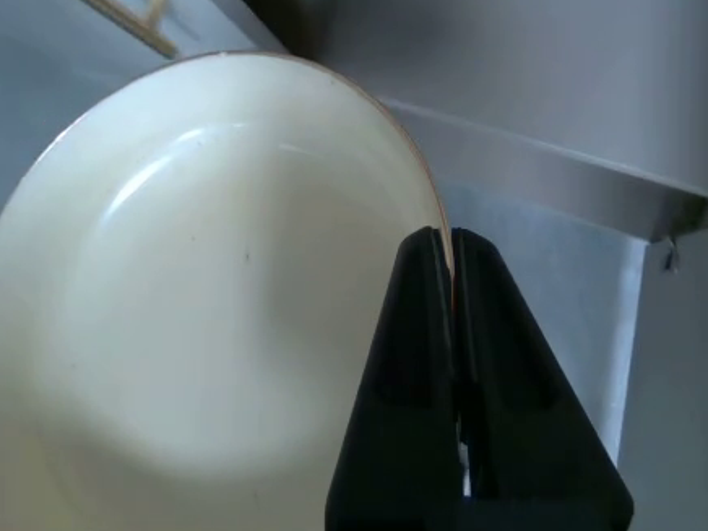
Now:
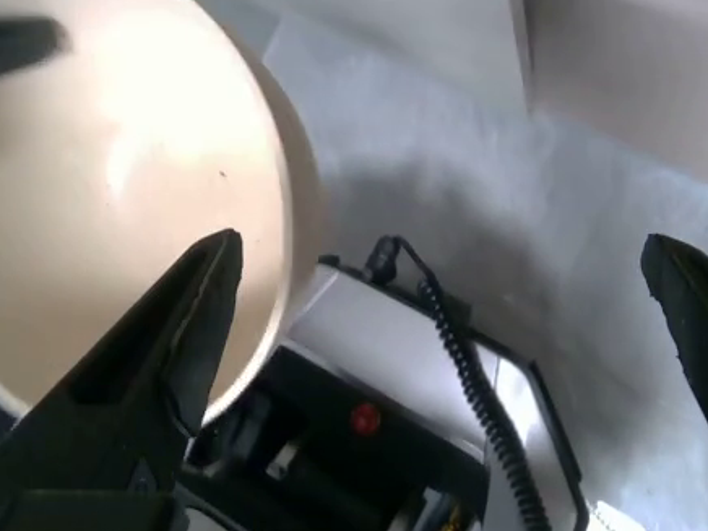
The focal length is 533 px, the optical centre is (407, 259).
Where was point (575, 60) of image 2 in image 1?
[409, 124]
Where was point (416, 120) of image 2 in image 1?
hidden
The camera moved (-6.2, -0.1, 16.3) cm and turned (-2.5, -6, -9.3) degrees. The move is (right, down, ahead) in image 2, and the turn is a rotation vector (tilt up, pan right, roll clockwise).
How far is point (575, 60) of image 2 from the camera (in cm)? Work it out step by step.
In image 1: (409, 124)
Lens distortion: small
Corrected for the turn = (409, 124) rotated by (2.5, 6, 9.3) degrees = (489, 105)
Disparity in x = 489 − 575 = -86 px
Pixels from centre = 489 − 407 = 82 px
Depth = (focal length × move right − pixels from centre × move ahead) ÷ disparity = (533 × (-6.2) − 82 × 16.3) ÷ (-86) = (-3304.6 − 1336.6) ÷ (-86) = -4641.2 ÷ (-86) = 54.0 cm
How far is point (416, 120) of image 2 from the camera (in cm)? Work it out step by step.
In image 1: hidden, so can't triangulate
Depth ≈ 72.0 cm
